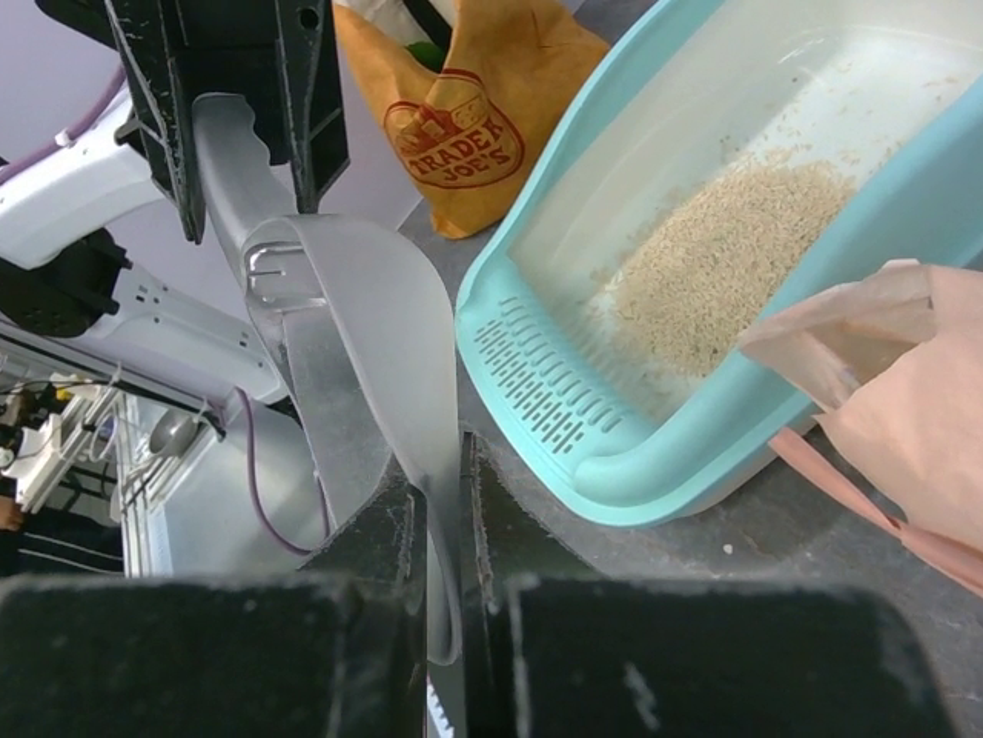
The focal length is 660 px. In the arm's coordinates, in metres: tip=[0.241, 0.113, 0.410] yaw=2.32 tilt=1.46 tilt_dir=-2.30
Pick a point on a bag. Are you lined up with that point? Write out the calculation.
Bag: pixel (948, 360)
Going straight down, the gripper lands at: (841, 648)
Offset right in the image: about 0.105 m
Offset up in the image: about 0.083 m
Image right, in the arm's axes = (cos(yaw), sin(yaw)) = (cos(2.32), sin(2.32)) = (-0.681, 0.732)
Image up, in the arm's axes = (-sin(yaw), cos(yaw)) = (-0.732, -0.681)
Move = offset right * image right + offset up * image up = 0.105 * (-0.681, 0.732) + 0.083 * (-0.732, -0.681) = (-0.132, 0.020) m
Target = tip + move = (0.241, 0.113) + (-0.132, 0.020) = (0.109, 0.133) m
Length of the move = sqrt((-0.132)^2 + 0.020^2) = 0.134 m
Lined up (within 0.02 m)? 0.134 >= 0.02, so no
